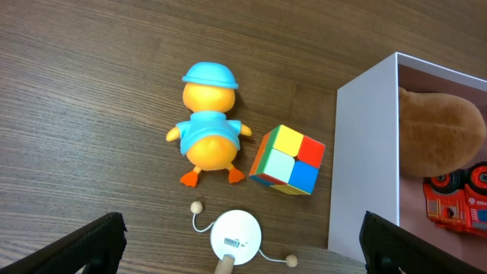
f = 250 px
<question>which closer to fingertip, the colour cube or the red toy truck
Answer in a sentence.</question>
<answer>Closer one's the colour cube.</answer>
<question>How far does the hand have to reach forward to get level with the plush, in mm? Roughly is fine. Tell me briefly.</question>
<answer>Approximately 162mm.</answer>
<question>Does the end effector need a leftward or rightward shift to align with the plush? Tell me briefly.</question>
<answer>Looks like right.</answer>
